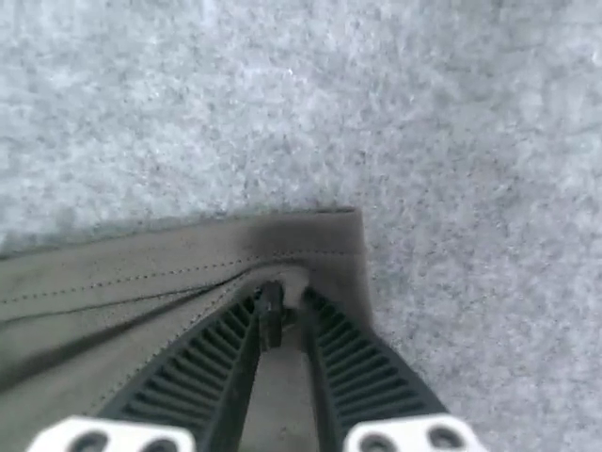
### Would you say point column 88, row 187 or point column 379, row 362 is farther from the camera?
It would be point column 88, row 187.

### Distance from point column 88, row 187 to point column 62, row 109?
Around 24 mm.

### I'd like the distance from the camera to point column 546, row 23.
Looks like 133 mm.

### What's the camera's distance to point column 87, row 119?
Roughly 127 mm.

